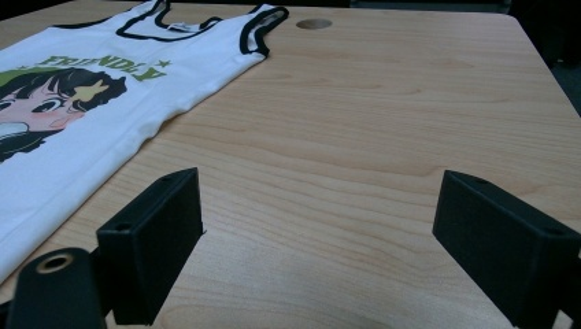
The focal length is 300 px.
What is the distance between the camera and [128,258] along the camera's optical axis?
6.3 centimetres

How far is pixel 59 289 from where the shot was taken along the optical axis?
5.1 cm

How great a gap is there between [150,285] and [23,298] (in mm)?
23

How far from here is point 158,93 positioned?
0.266 metres

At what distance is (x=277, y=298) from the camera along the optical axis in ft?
0.410

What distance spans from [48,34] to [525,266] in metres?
0.562

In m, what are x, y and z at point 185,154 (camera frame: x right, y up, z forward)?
(-0.071, 0.007, 0.204)

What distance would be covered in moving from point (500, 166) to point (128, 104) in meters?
0.284

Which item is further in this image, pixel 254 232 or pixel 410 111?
pixel 410 111

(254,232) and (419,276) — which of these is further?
(254,232)

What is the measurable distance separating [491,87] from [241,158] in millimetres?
216

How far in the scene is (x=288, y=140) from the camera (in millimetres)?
209

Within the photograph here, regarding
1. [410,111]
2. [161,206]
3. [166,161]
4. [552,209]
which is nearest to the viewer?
[161,206]

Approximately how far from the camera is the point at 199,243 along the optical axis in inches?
5.82

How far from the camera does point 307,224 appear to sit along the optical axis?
153 millimetres

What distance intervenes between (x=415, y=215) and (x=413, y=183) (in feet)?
0.079

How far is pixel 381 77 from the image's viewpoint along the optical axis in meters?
0.274

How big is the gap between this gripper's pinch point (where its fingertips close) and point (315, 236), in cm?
4.6

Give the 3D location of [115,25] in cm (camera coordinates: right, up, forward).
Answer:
(-26.4, 21.1, 44.8)

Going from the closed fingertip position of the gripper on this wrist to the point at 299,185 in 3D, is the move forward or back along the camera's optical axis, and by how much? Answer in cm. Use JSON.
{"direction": "forward", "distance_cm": 6.2}

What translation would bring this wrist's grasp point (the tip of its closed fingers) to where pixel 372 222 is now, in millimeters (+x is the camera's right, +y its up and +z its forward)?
(33, -23, 39)

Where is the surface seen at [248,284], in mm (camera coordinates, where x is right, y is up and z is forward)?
(-18, -53, 131)

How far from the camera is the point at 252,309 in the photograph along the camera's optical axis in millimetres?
122

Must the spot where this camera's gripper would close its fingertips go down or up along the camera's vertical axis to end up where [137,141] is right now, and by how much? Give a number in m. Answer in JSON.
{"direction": "up", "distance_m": 0.022}

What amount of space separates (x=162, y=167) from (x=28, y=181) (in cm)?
8.4

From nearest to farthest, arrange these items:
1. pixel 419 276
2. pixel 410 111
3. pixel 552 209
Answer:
pixel 419 276 < pixel 552 209 < pixel 410 111

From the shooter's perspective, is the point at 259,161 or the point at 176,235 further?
the point at 259,161
